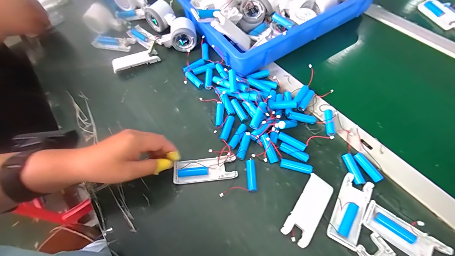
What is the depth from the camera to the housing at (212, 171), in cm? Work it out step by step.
Edges: (173, 179), (237, 171)
Physical size across the line of sight: about 11.0 cm
Size in the image = sqrt((237 - 173)^2 + (179 - 171)^2) = 64 px
Focal length: about 210 px
Distance = focal length * physical size / size in the image = 210 * 11.0 / 64 = 36.1 cm
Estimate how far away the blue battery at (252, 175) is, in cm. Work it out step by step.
Edges: (250, 158), (252, 191)
Physical size across the line of sight: about 5.5 cm
Size in the image = sqrt((252 - 250)^2 + (191 - 158)^2) = 33 px
Distance = focal length * physical size / size in the image = 210 * 5.5 / 33 = 35.0 cm
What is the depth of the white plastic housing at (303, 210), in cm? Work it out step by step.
Edges: (329, 184), (297, 244)
Physical size across the line of sight: about 10.3 cm
Size in the image = sqrt((329 - 297)^2 + (244 - 184)^2) = 68 px
Distance = focal length * physical size / size in the image = 210 * 10.3 / 68 = 31.8 cm
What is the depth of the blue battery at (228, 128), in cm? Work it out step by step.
Edges: (232, 115), (223, 140)
Physical size across the line of sight: about 5.0 cm
Size in the image = sqrt((232 - 223)^2 + (140 - 115)^2) = 27 px
Distance = focal length * physical size / size in the image = 210 * 5.0 / 27 = 38.9 cm
